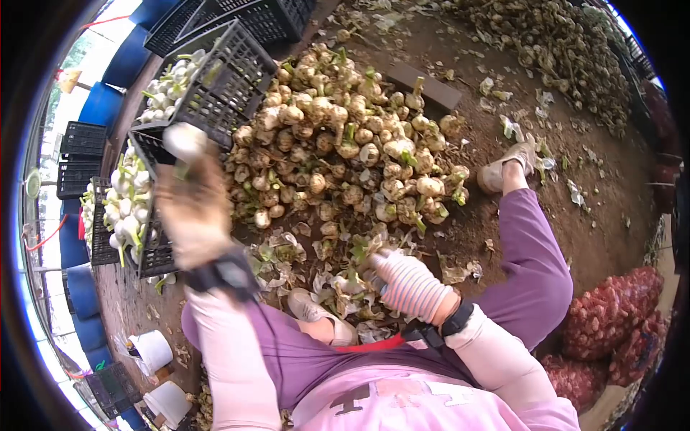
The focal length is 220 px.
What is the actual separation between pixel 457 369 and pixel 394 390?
137 mm

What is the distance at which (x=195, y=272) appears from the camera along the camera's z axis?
18.9cm

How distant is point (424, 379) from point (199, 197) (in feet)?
1.266

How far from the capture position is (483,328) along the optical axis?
0.756 feet

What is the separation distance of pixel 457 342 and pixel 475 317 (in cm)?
4.0

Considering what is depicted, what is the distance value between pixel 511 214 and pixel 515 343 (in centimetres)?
26.8

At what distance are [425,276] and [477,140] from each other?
1.546ft

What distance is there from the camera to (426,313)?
0.850 ft

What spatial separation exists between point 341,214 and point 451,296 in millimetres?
377

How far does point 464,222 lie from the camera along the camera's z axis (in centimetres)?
55.2

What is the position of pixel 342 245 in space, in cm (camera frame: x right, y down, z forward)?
(-2.8, 5.8, 60.3)

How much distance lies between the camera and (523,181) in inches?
15.96

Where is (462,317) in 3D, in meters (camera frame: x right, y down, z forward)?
(0.140, 0.117, 0.237)

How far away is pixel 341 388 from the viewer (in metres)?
0.252

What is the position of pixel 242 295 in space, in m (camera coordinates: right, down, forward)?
(-0.121, 0.079, 0.214)

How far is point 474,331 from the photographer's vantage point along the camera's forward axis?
23.0 centimetres

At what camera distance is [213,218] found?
0.215 m

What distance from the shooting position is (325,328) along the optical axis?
0.505 meters
